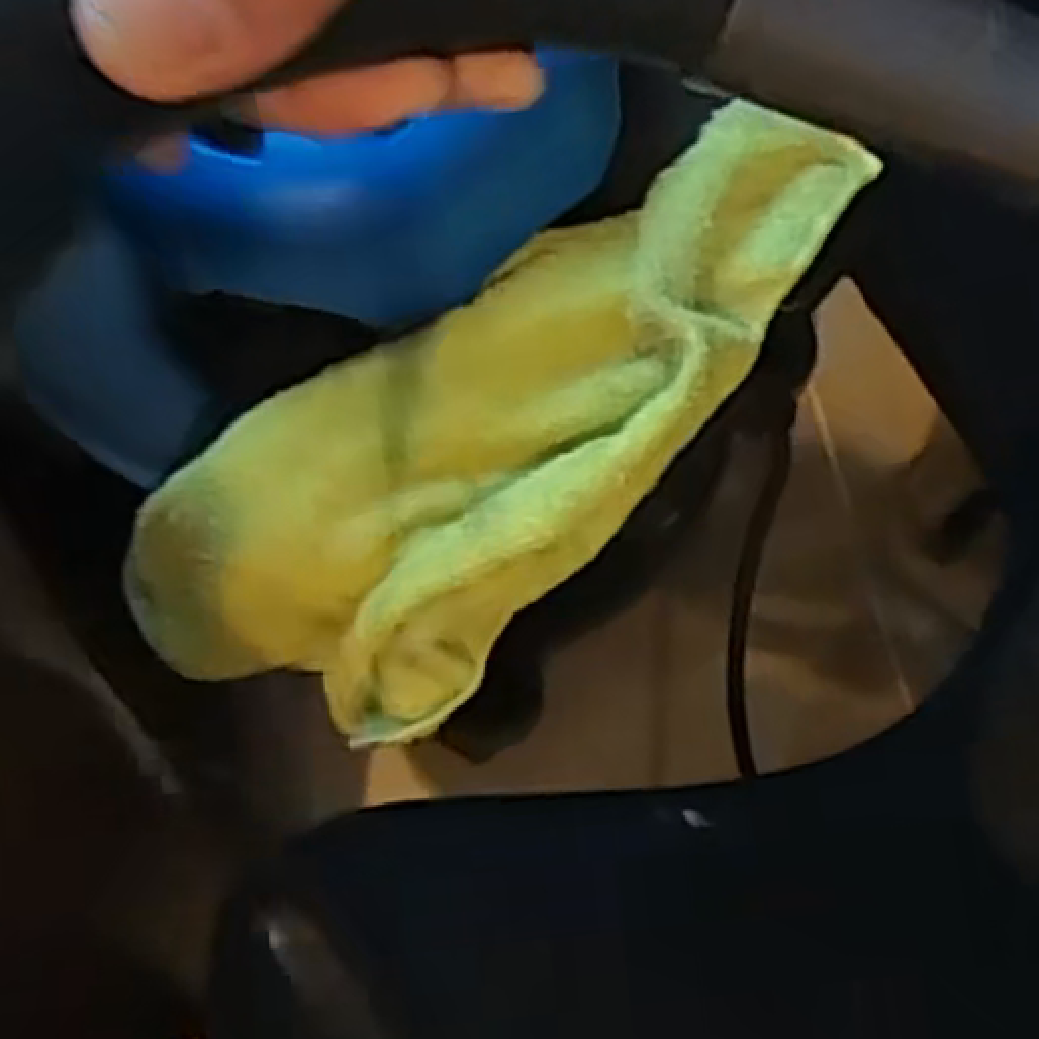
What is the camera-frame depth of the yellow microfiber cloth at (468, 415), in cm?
46.6
